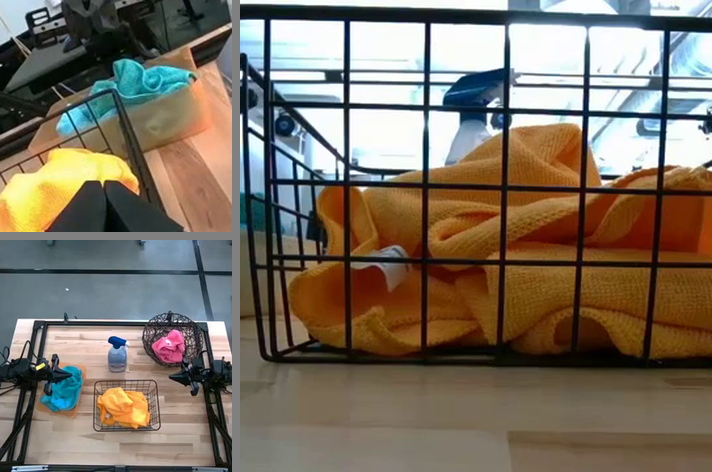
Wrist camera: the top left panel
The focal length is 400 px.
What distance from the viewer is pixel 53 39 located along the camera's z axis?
0.60 metres

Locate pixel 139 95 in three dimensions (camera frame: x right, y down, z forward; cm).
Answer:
(2.9, -2.7, 53.5)

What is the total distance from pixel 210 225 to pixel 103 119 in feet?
0.77

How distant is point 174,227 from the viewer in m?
0.08

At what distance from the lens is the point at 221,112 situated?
0.56m

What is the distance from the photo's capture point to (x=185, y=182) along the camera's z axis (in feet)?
1.46

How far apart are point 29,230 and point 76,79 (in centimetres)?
93.7

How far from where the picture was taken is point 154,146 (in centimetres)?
54.5

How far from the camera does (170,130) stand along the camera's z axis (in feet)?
1.75

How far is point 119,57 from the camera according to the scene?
0.75 meters

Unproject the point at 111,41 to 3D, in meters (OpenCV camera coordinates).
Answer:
(-0.011, -0.134, 0.727)

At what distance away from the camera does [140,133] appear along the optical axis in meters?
0.54

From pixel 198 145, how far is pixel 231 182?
0.10m

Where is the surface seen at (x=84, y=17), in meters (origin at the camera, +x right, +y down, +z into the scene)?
(-0.045, -0.132, 0.541)

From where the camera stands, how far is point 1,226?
0.953 ft

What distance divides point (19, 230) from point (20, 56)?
11.079 feet

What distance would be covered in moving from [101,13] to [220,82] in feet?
0.74
